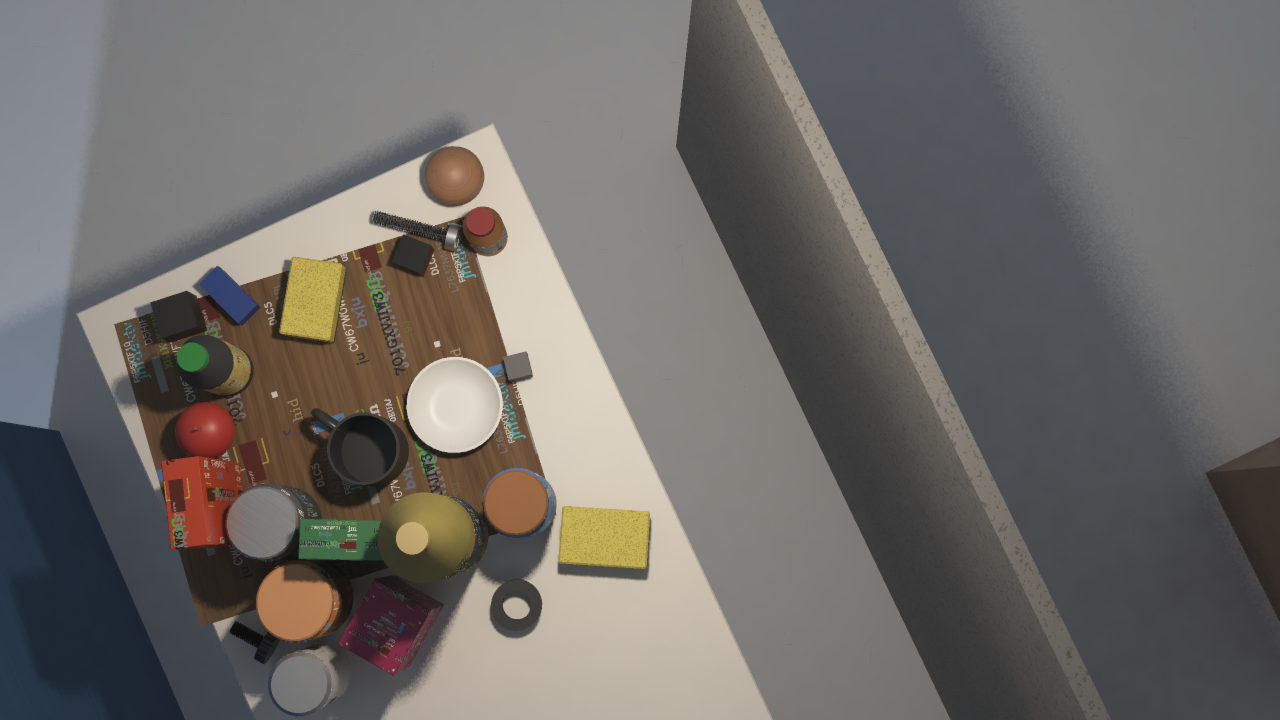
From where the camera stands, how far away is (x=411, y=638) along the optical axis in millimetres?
1734

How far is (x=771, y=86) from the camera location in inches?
64.23

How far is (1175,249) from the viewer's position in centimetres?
254.4

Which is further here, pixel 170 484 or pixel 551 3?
pixel 551 3

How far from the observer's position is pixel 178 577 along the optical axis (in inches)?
98.07

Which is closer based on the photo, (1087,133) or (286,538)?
(286,538)

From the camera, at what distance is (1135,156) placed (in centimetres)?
255.8

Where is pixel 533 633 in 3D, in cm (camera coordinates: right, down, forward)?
(-11.8, 30.3, 185.9)

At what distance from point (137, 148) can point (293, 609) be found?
1077 mm

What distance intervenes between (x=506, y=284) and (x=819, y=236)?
0.37 metres

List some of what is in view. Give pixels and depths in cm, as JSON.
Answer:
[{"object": "jar", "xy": [304, 600], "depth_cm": 174.4}, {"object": "block", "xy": [413, 255], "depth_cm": 186.6}]

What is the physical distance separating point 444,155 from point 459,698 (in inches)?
23.58

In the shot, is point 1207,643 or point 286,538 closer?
point 286,538

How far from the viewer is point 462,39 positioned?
8.440 ft

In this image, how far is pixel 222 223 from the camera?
2543 mm

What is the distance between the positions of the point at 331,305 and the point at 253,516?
25.8 cm

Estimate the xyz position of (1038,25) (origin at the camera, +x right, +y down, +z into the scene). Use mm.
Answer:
(612, -514, 2578)

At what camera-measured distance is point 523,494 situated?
1.74 metres
